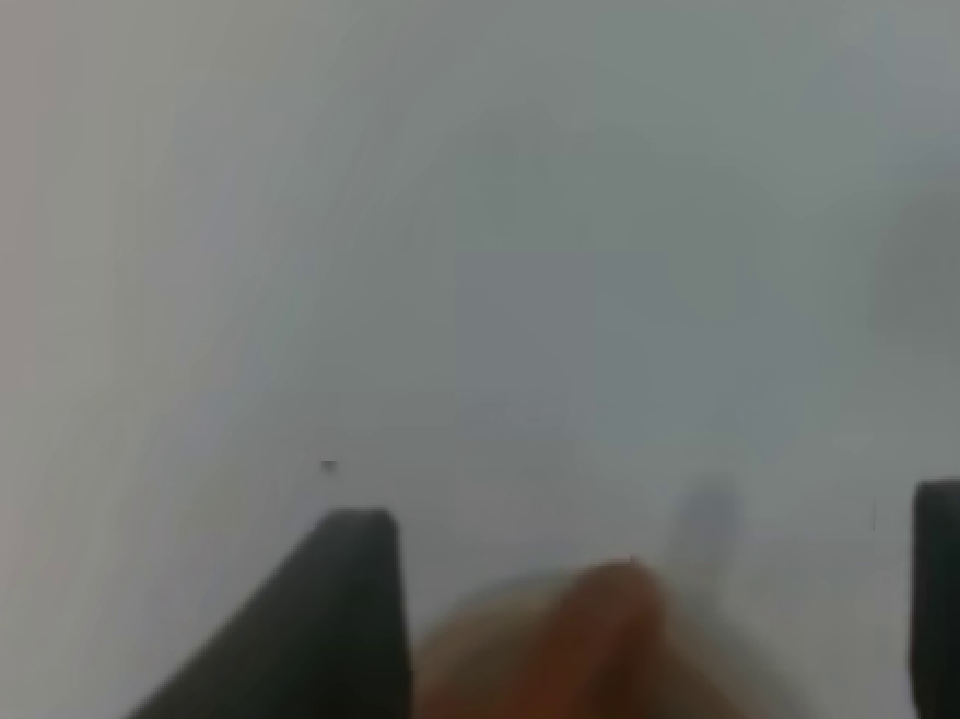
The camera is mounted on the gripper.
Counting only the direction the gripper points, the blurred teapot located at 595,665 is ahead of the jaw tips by 11.7cm.
